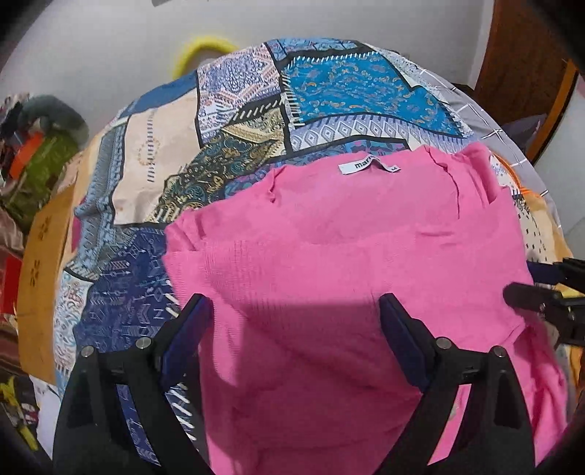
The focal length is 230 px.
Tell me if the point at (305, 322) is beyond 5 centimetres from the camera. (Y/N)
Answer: Y.
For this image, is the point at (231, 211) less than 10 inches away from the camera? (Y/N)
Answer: Y.
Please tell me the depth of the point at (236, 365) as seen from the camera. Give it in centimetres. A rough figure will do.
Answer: 10 centimetres.
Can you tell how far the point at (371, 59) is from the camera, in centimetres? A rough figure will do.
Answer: 33 centimetres.
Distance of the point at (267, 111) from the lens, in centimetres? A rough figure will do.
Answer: 28 centimetres.
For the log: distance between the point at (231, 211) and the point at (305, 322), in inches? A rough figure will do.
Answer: 4 inches.
